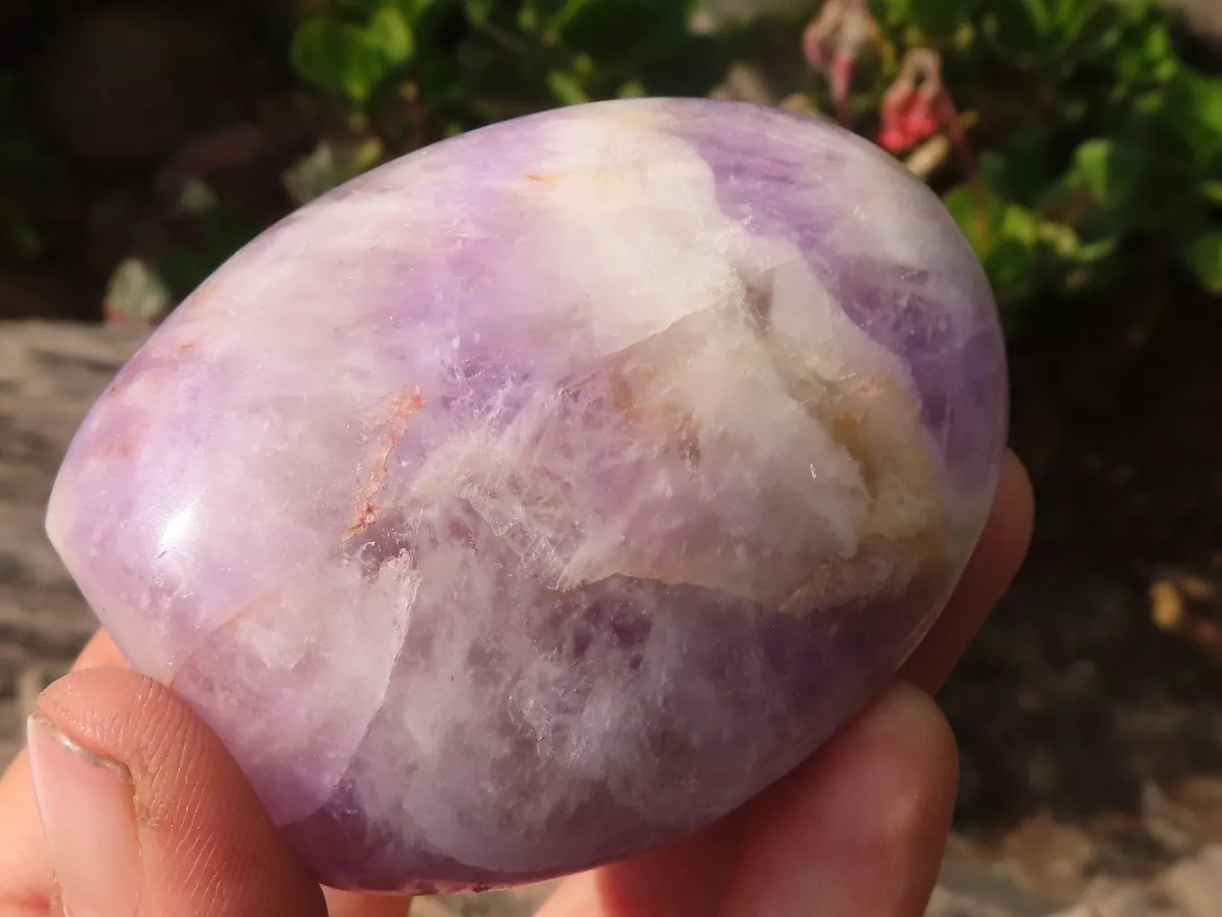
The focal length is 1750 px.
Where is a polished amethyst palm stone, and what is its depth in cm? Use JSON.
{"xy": [548, 482], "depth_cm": 14.8}
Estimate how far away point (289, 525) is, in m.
0.147
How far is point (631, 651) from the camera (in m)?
0.148
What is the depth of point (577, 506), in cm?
14.8
